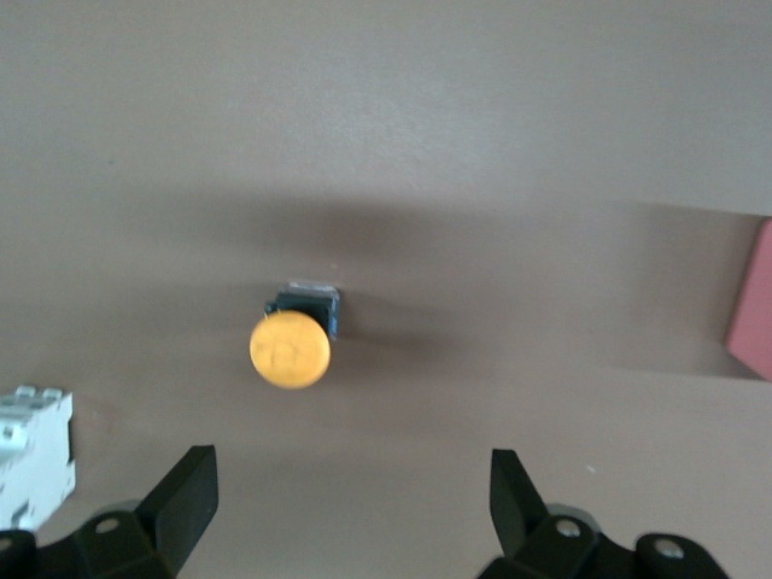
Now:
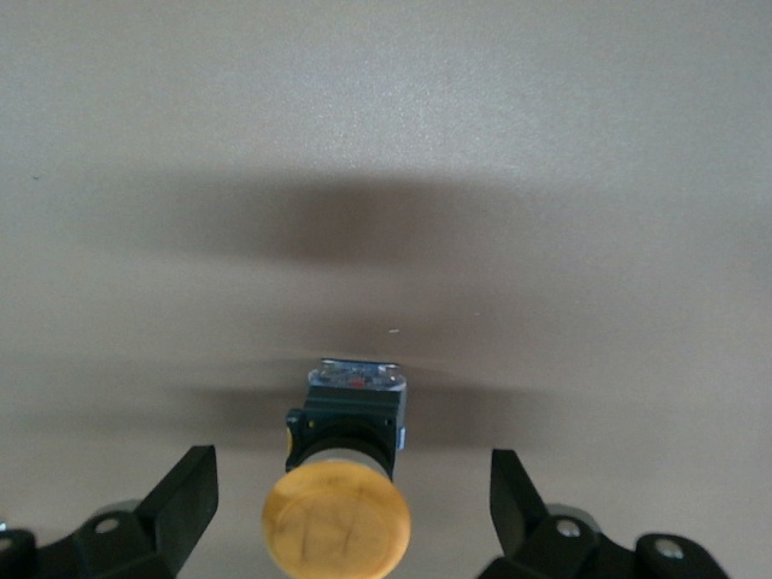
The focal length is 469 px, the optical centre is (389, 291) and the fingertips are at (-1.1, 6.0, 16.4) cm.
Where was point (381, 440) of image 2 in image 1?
[320, 318]
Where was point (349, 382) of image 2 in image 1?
[303, 293]
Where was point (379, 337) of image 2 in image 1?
[324, 269]
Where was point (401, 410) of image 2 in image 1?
[333, 308]
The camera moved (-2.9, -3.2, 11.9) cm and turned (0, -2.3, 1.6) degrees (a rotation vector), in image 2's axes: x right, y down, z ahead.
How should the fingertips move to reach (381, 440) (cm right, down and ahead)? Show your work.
Match in image 1: (320, 318)
Lens distortion: small
Corrected for the turn = (320, 318) rotated by (0, 2.3, -1.6) degrees = (340, 320)
Disparity in y = 320 - 440 = -120 px
Pixels from centre = 320 - 291 = 29 px
Depth = (focal length * move down - pixels from centre * move ahead) / disparity = (469 * (-3.2) - 29 * 11.9) / (-120) = (-1500.8 - 345.1) / (-120) = -1845.9 / (-120) = 15.4 cm
Right of the camera = (x - centre x) * depth / focal length = (381 - 389) * 15.4 / 469 = -0.3 cm
Down from the camera = (y - centre y) * depth / focal length = (440 - 291) * 15.4 / 469 = 4.9 cm
Offset = (right, down, depth) - fingertips = (-0.3, 4.9, 15.4) - (-1.1, 6.0, 16.4) = (0.8, -1.1, -1.0) cm
Between the fingers? maybe
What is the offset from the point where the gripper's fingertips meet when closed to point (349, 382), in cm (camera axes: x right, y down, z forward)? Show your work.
Match in image 1: (303, 293)
Lens distortion: small
Corrected for the turn = (303, 293) rotated by (0, 2.3, -1.6) degrees = (322, 295)
Disparity in y = 295 - 382 = -87 px
Pixels from centre = 295 - 291 = 4 px
Depth = (focal length * move down - pixels from centre * move ahead) / disparity = (469 * (-3.2) - 4 * 11.9) / (-87) = (-1500.8 - 47.6) / (-87) = -1548.4 / (-87) = 17.8 cm
Right of the camera = (x - centre x) * depth / focal length = (349 - 389) * 17.8 / 469 = -1.5 cm
Down from the camera = (y - centre y) * depth / focal length = (382 - 291) * 17.8 / 469 = 3.5 cm
Offset = (right, down, depth) - fingertips = (-1.5, 3.5, 17.8) - (-1.1, 6.0, 16.4) = (-0.4, -2.5, 1.4) cm
Between the fingers? no
